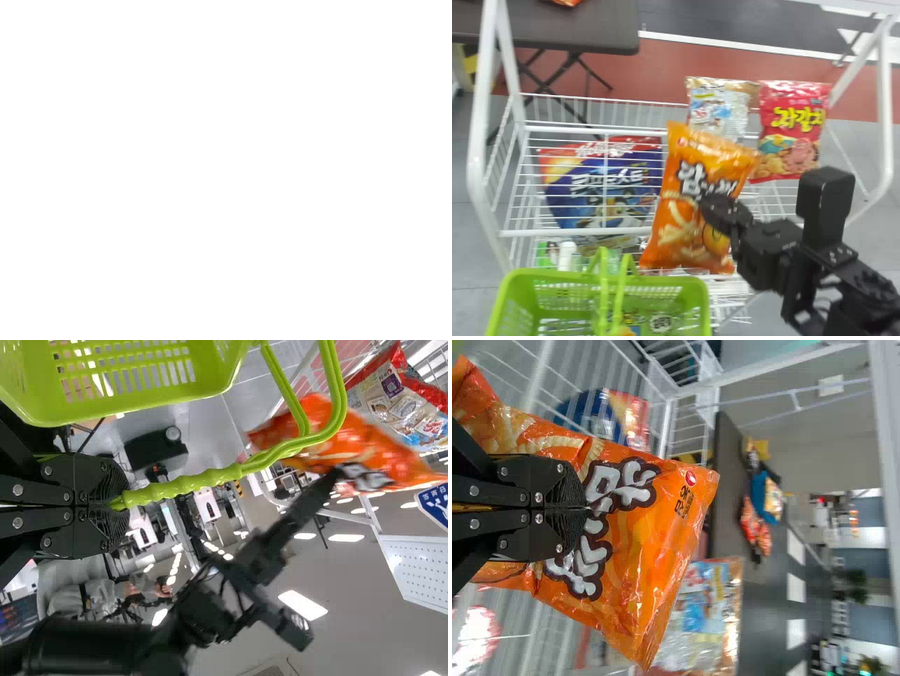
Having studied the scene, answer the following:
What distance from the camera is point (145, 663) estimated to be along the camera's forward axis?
32.7 cm

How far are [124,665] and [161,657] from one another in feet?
0.166

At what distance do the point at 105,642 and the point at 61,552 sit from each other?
0.260 meters

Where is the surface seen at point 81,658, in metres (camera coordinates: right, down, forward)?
(-0.175, 0.189, 0.336)

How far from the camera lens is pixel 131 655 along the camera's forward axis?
33.8cm

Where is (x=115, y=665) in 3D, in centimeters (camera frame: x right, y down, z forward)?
(-13.2, 19.7, 33.4)

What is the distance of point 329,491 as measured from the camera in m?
0.330

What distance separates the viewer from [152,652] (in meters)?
0.329

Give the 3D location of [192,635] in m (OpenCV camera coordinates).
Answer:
(-0.038, 0.161, 0.337)

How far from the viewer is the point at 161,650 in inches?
12.96

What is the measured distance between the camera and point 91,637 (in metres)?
0.349

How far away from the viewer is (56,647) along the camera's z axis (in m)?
0.337

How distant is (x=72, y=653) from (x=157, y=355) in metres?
0.373

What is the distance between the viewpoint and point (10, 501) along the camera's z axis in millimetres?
117

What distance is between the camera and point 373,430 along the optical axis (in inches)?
11.17
